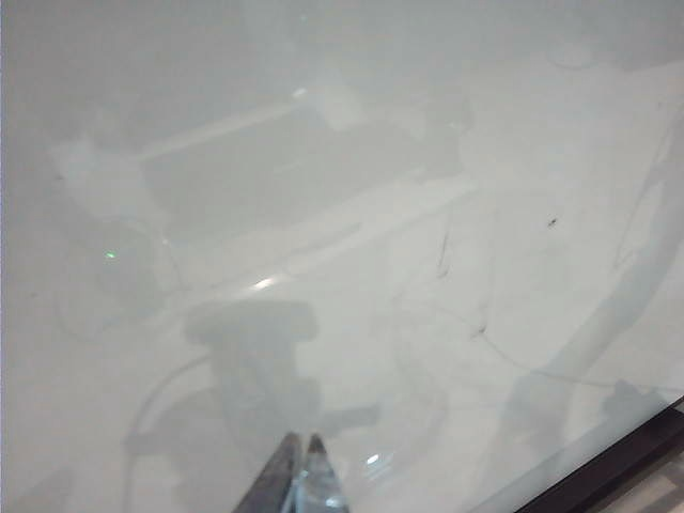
(1) Along the approach axis only, how far from the fingertips to the whiteboard @ 320,161?
Solution: 22.5 centimeters along the approach axis.
(2) Gripper aimed at the whiteboard @ 320,161, within 0.79 centimeters? Answer yes or no.
Solution: No.
